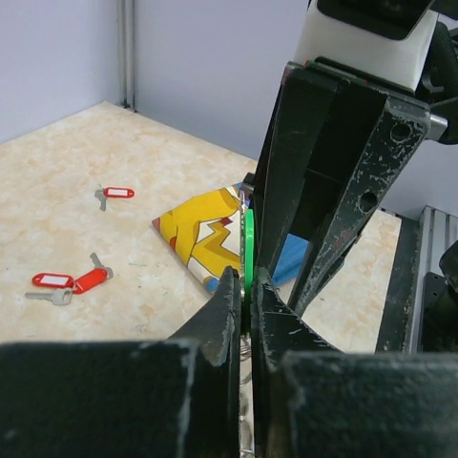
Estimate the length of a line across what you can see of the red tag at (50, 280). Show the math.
Physical size ≈ 4.9 cm
Opposite edges: (31, 280), (73, 280)
Size in the image = 73 − 31 = 42 px
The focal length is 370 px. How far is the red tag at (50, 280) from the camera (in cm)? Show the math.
Distance from the camera = focal length × physical size ÷ size in the image = 370 × 4.9 ÷ 42 = 43.2 cm
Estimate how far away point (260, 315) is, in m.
0.098
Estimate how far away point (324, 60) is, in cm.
16.6
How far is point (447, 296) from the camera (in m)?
0.481
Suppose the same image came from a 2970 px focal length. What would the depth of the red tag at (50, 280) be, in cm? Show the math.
Distance from the camera = focal length × physical size ÷ size in the image = 2970 × 4.9 ÷ 42 = 346.5 cm
